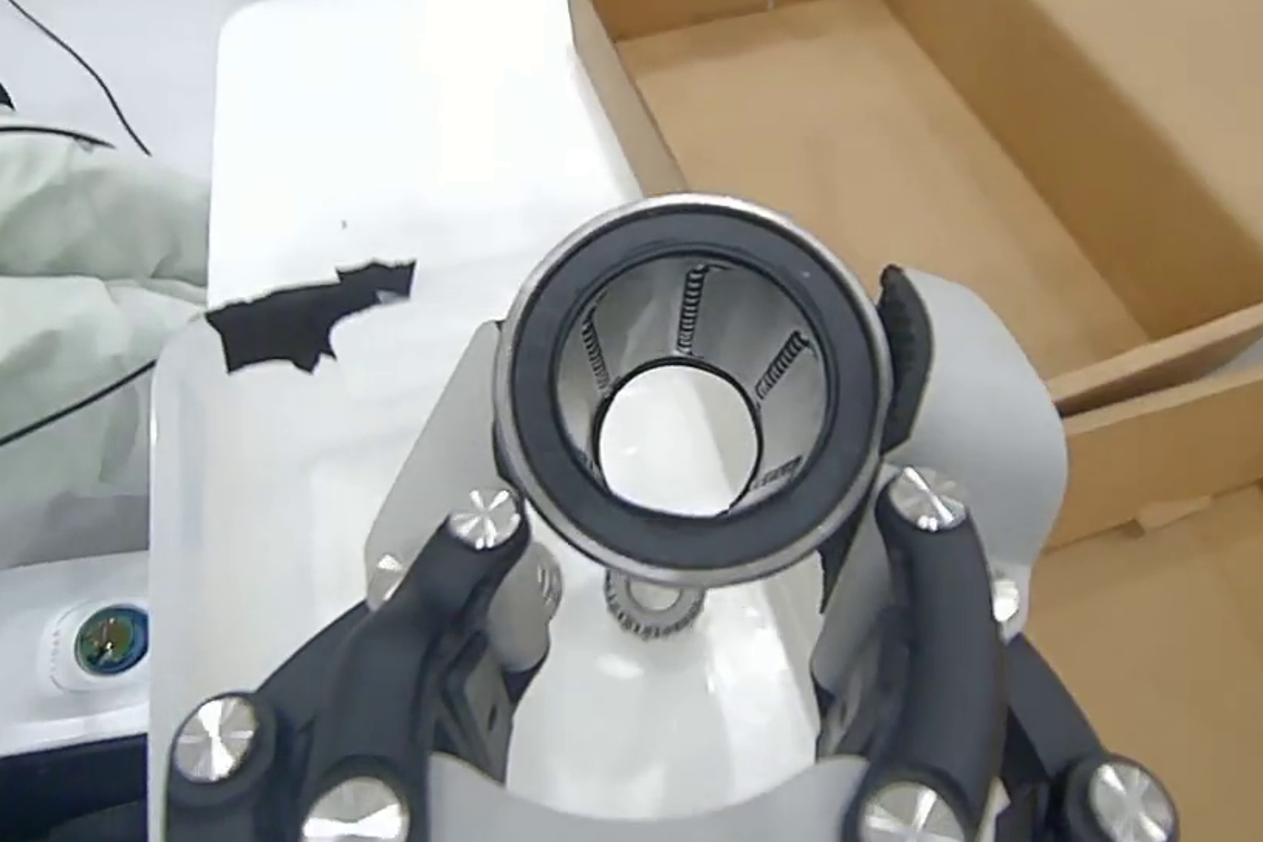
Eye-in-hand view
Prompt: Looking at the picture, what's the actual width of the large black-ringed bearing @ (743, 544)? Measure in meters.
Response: 0.051 meters

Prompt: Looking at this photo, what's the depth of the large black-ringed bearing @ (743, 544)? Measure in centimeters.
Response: 9.1 centimeters

